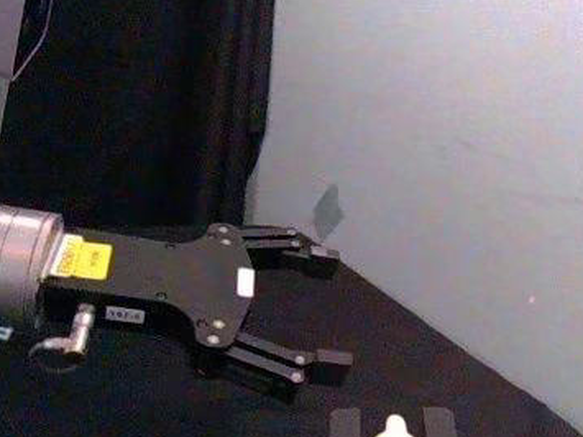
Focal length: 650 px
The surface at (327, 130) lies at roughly 31.8 inches from the camera.
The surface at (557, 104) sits 19.6 inches from the camera.
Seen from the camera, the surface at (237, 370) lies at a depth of 12.2 inches.
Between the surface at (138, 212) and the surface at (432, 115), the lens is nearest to the surface at (432, 115).
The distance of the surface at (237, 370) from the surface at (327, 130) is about 21.1 inches.
